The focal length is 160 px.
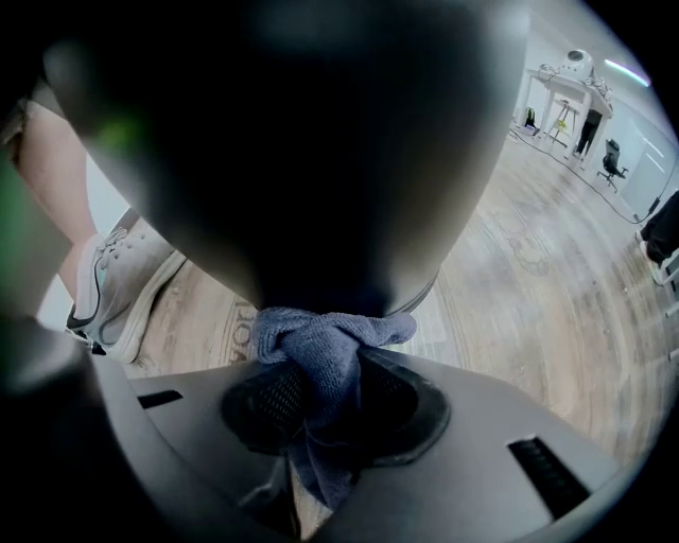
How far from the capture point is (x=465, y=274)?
12.6 cm

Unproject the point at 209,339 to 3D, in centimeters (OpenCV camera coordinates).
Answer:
(-13.1, 7.4, 13.3)

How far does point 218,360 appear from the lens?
12.1 cm

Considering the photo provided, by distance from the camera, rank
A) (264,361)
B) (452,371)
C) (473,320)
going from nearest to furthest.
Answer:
(452,371) < (264,361) < (473,320)

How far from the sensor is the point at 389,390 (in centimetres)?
6.1

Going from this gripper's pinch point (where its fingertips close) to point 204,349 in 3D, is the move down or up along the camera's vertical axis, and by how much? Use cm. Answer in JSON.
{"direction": "down", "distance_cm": 3.0}

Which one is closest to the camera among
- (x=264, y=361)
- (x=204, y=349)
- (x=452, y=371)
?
(x=452, y=371)

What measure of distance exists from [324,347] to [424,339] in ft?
0.264

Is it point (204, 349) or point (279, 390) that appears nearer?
point (279, 390)

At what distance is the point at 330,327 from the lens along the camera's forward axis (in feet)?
0.251

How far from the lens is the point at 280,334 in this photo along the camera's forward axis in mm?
77

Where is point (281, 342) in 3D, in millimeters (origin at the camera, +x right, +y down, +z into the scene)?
(-28, 38, 77)

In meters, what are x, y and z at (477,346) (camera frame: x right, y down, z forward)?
(0.109, 0.060, 0.093)

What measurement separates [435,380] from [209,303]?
0.215m

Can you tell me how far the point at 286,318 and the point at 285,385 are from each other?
3.3 centimetres

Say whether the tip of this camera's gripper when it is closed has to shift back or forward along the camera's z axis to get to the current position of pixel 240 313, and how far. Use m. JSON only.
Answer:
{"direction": "forward", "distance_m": 0.039}

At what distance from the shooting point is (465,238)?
0.148 meters

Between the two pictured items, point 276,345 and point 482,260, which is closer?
point 276,345

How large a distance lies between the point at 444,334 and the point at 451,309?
0.90 inches

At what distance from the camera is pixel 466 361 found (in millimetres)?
90

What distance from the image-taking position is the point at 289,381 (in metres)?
0.066

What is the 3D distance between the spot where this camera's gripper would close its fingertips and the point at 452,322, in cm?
9.9

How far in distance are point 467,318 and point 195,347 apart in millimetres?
262

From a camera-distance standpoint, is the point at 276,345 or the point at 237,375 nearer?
the point at 237,375

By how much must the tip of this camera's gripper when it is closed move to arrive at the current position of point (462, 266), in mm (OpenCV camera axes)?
(127, -55, 24)

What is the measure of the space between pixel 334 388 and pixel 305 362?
0.022 m

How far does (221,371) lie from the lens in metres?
0.057
